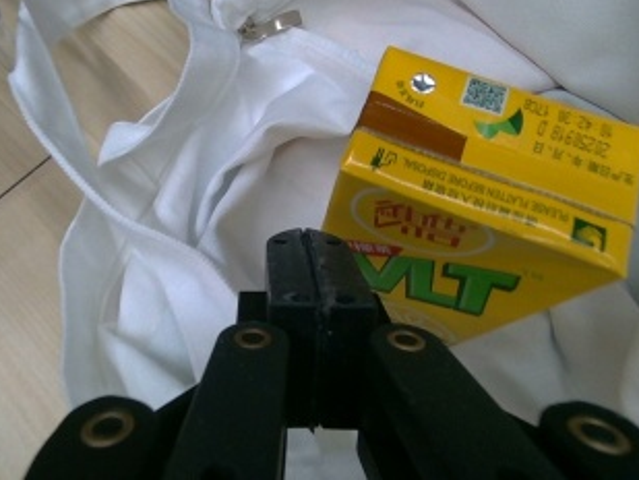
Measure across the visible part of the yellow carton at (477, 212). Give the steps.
Real size ≈ 6.0 cm
Edges: (342, 169), (625, 260)
Apparent size = √((625 - 342)² + (260 - 169)²) = 297 px
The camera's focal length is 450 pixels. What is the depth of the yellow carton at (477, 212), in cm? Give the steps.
Depth = focal length × real size / apparent size = 450 × 6.0 / 297 = 9.1 cm
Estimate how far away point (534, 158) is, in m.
0.099
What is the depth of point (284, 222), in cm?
20.8
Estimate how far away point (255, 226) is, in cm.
20.0
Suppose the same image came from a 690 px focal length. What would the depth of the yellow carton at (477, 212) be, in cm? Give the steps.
Depth = focal length × real size / apparent size = 690 × 6.0 / 297 = 13.9 cm
